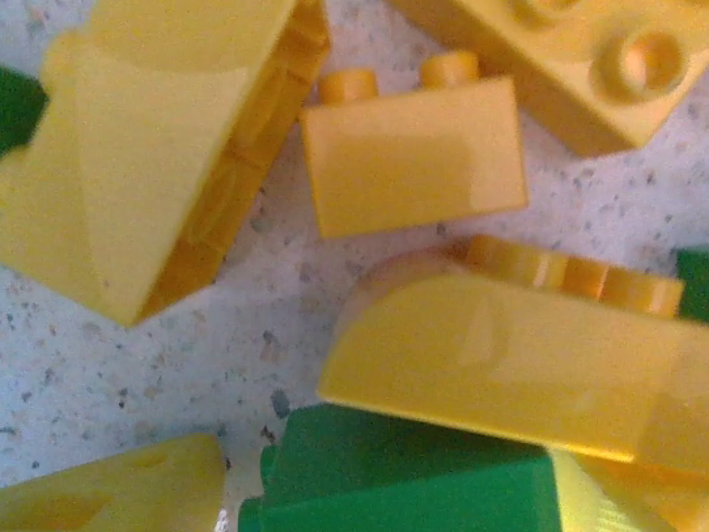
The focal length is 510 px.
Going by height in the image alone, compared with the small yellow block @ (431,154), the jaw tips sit lower.
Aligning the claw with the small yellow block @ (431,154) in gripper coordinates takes 0.007 m to the right and 0.055 m up.
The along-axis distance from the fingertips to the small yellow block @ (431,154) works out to 0.005 m.
